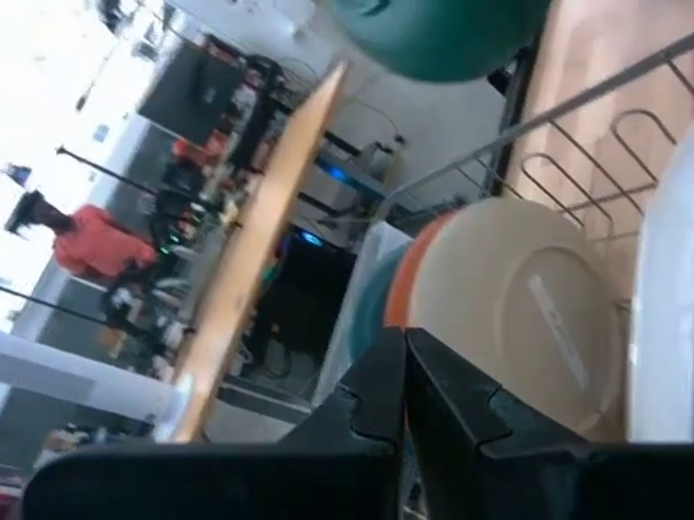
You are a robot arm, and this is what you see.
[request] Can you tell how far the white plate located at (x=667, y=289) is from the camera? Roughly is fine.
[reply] roughly 16 cm
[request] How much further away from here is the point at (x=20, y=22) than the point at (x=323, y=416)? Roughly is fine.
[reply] roughly 371 cm
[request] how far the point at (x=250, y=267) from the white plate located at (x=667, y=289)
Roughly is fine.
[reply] roughly 180 cm
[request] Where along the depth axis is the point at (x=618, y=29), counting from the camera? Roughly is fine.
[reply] roughly 52 cm
